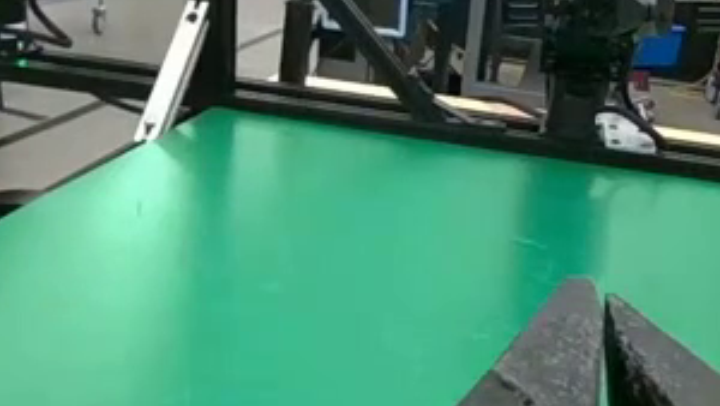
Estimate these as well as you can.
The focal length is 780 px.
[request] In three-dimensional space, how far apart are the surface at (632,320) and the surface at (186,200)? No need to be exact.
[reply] roughly 512 millimetres
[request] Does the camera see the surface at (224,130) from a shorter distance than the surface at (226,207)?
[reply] No.
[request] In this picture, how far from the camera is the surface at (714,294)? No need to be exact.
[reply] Around 484 millimetres.
